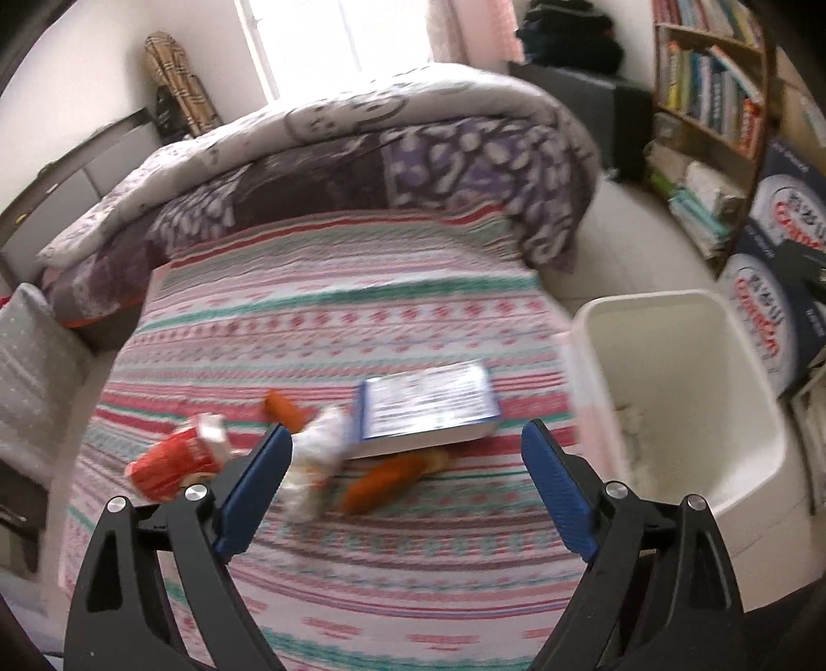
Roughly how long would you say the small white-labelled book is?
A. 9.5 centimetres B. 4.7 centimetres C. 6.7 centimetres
A
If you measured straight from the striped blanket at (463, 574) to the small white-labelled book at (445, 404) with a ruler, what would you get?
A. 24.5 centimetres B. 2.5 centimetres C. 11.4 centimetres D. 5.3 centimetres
C
